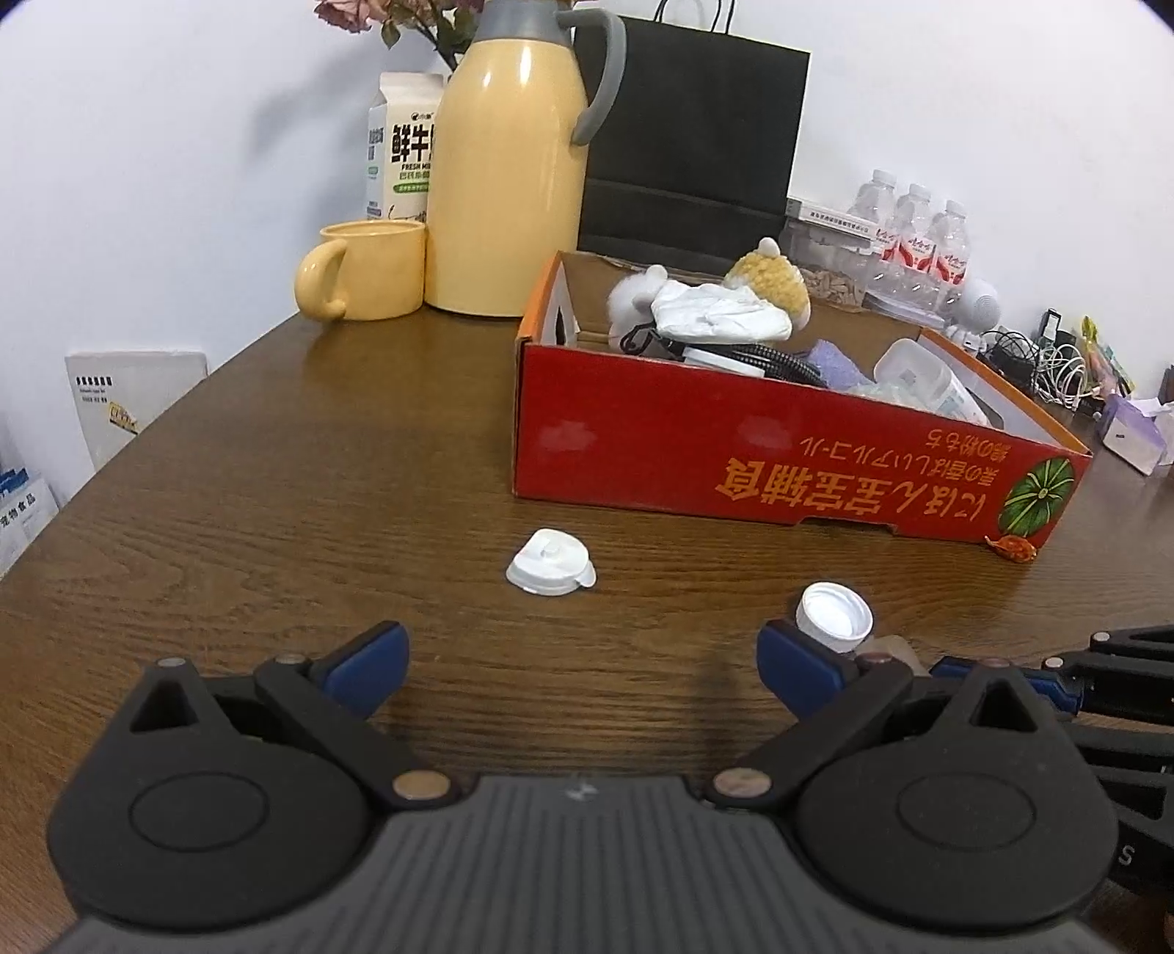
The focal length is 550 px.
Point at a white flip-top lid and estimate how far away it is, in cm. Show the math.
Location: (551, 563)
Edges: (519, 550), (594, 583)
Apparent size = √((594 - 519)² + (583 - 550)²) = 82 px
True size ≈ 2.9 cm
Depth = focal length · true size / apparent size = 550 · 2.9 / 82 = 19.5 cm
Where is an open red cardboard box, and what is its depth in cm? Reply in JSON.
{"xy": [771, 448], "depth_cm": 21.6}
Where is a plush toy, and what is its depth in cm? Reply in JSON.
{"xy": [767, 282], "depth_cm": 31.9}
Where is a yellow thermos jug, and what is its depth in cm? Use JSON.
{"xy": [507, 169], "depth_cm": 38.1}
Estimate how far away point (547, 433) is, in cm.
21.6
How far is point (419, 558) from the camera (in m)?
0.199
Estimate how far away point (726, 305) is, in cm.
25.9
